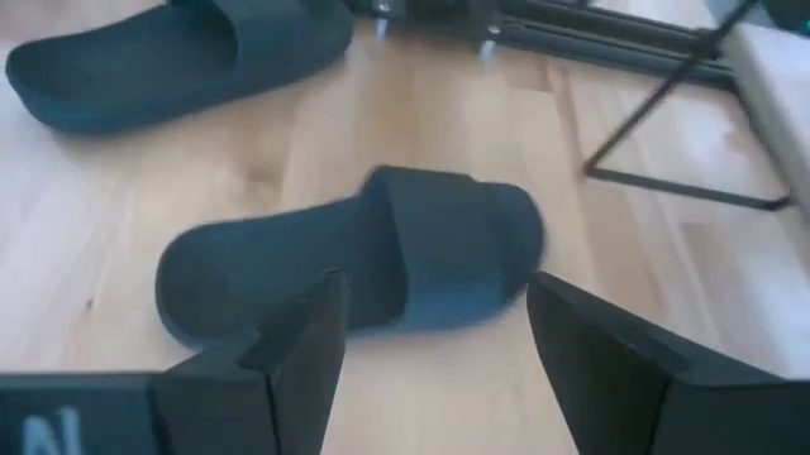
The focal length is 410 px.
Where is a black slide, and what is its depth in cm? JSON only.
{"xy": [432, 239], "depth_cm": 22.7}
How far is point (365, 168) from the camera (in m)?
0.304
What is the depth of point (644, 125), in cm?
39.6
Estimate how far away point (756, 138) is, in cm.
42.5
